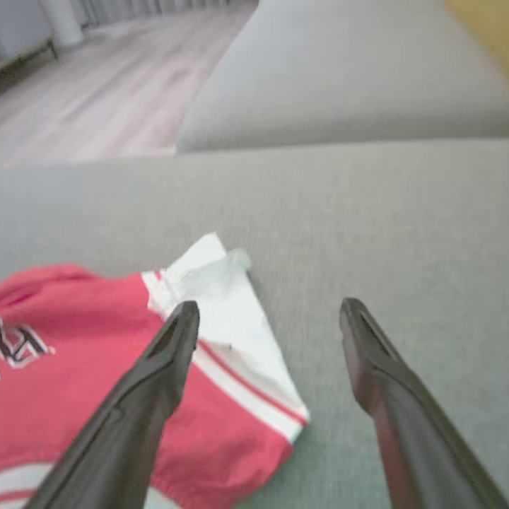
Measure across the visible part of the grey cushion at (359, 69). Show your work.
True span ≈ 49.5 cm
Opposite edges: (211, 76), (493, 63)
Span in the image = √((493 - 211)² + (76 - 63)²) = 282 px
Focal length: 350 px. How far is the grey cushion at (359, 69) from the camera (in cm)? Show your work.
Distance = focal length · true span / span in the image = 350 · 49.5 / 282 = 61.4 cm
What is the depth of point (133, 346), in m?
0.212
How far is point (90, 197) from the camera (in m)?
0.382
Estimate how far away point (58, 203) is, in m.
0.385
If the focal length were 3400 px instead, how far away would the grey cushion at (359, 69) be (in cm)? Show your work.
Distance = focal length · true span / span in the image = 3400 · 49.5 / 282 = 596.8 cm
